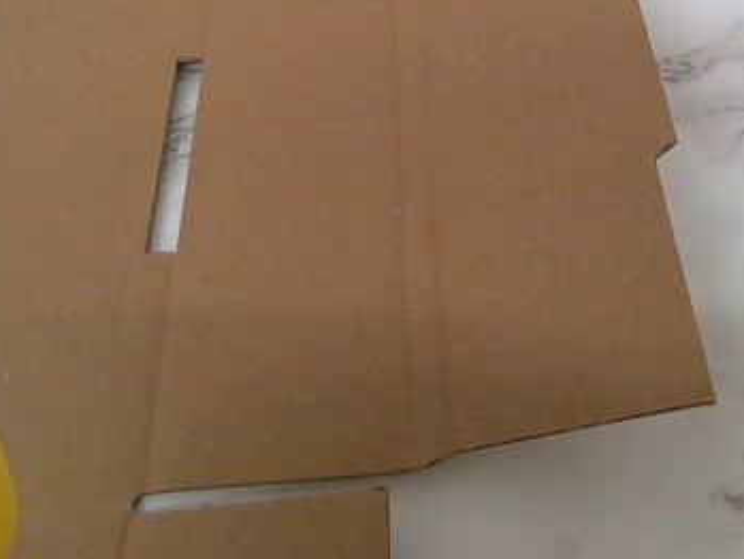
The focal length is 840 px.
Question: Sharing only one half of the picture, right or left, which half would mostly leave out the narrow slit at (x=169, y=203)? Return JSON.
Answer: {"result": "right"}

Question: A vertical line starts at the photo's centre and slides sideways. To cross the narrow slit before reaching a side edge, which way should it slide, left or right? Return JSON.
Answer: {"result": "left"}

